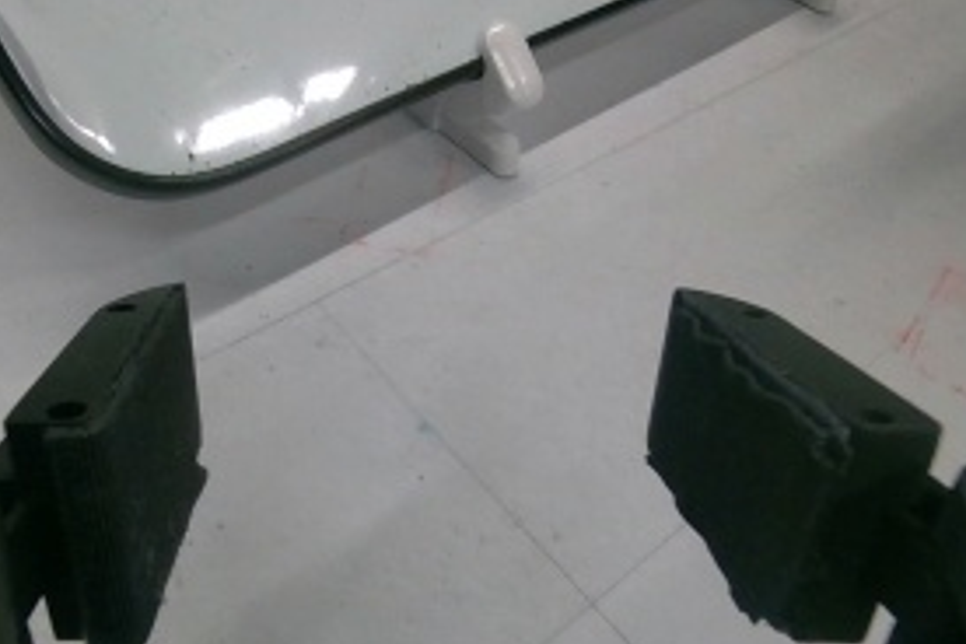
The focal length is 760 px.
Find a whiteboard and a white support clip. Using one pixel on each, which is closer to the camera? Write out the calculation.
Whiteboard: at (173, 89), depth: about 15.7 cm
White support clip: at (467, 110), depth: about 20.9 cm
Comparison: 15.7 < 20.9
Closer to the camera: whiteboard
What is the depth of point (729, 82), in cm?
25.3
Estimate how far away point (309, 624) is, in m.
0.140
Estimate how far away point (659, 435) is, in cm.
10.8
